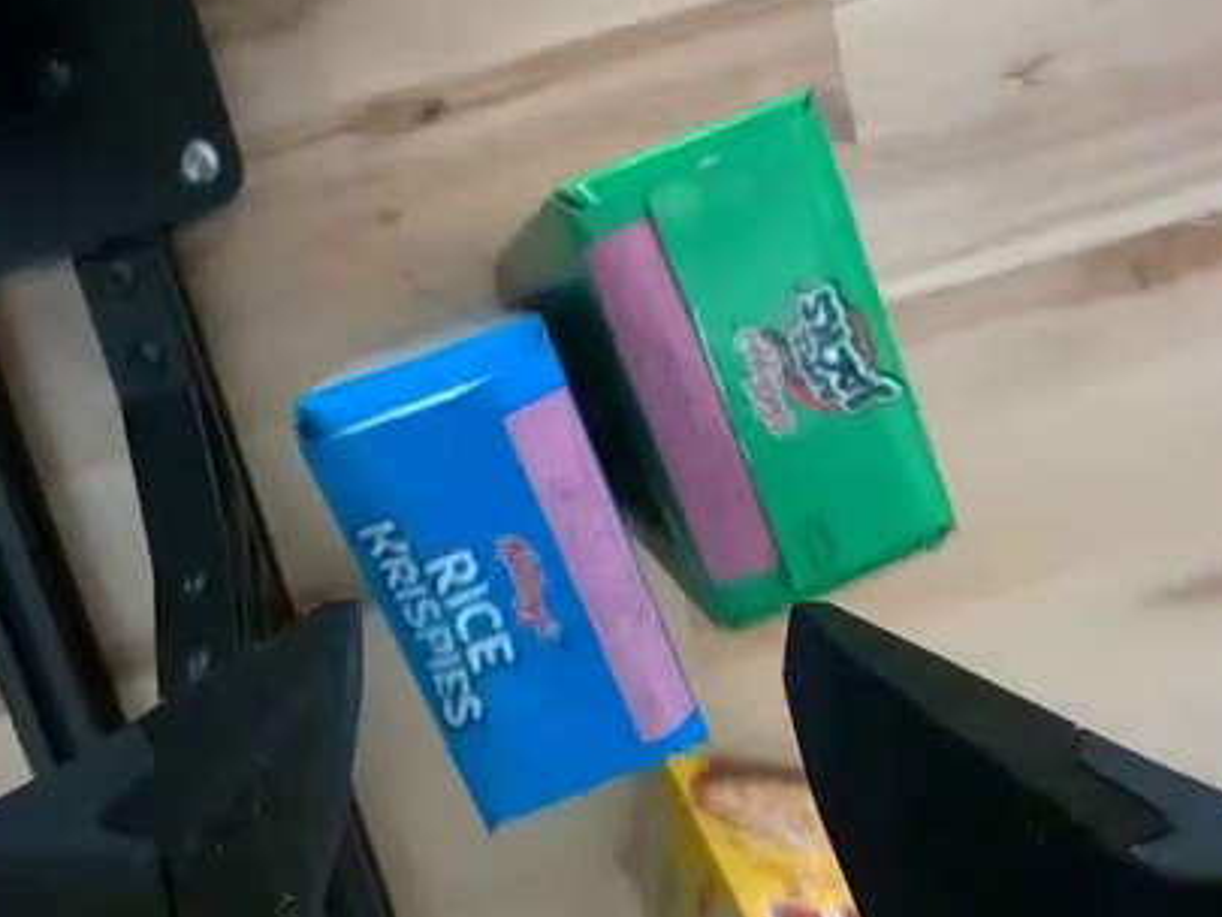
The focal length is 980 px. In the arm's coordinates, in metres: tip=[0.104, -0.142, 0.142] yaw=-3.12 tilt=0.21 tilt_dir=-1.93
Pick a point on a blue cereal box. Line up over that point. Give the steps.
Blue cereal box: at (493, 562)
Where the gripper would land: (558, 591)
Offset right in the image ~ -0.009 m
Offset up in the image ~ 0.004 m
Image right, in the arm's axes = (cos(yaw), sin(yaw)) = (cos(-3.12), sin(-3.12)) = (-1.000, -0.022)
Image up, in the arm's axes = (-sin(yaw), cos(yaw)) = (0.022, -1.000)
Move = offset right * image right + offset up * image up = -0.009 * (-1.000, -0.022) + 0.004 * (0.022, -1.000) = (0.009, -0.004) m
Target = tip + move = (0.104, -0.142) + (0.009, -0.004) = (0.113, -0.146) m
Distance to move = sqrt(0.009**2 + (-0.004)**2) = 0.010 m
Lined up already (within 0.02 m)? 0.010 < 0.02, so yes
